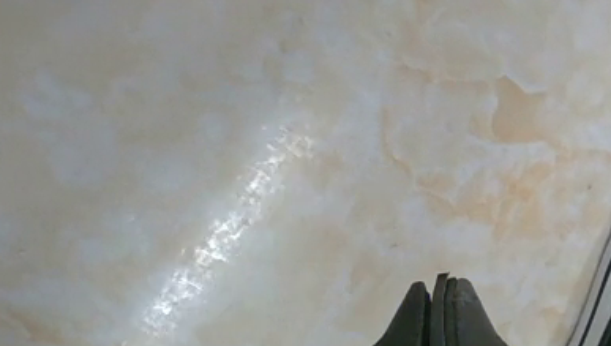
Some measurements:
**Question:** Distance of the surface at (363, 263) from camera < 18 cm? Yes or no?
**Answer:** No

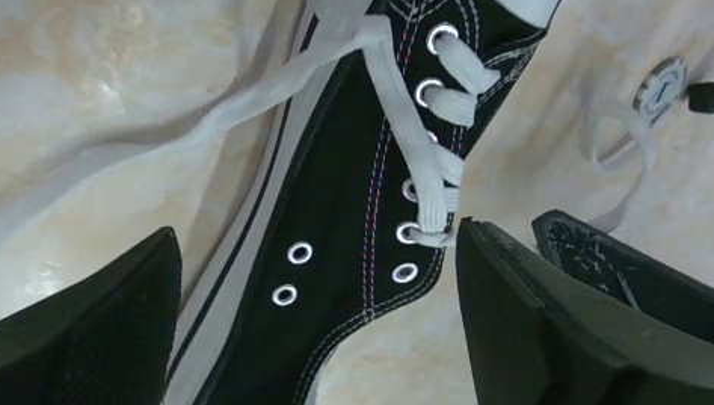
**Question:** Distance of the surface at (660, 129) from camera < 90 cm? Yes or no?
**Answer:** Yes

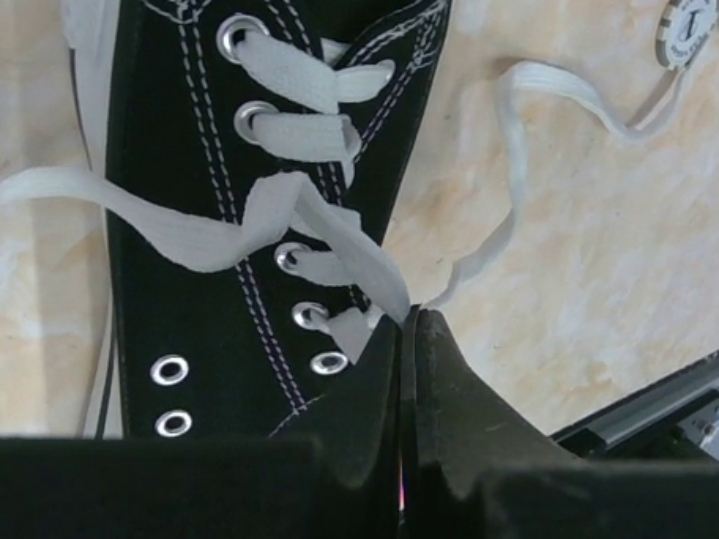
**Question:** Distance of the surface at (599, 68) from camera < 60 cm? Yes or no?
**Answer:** Yes

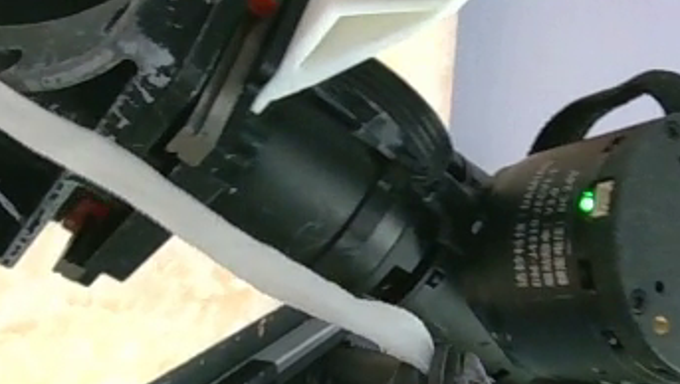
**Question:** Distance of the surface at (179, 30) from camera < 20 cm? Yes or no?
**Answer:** Yes

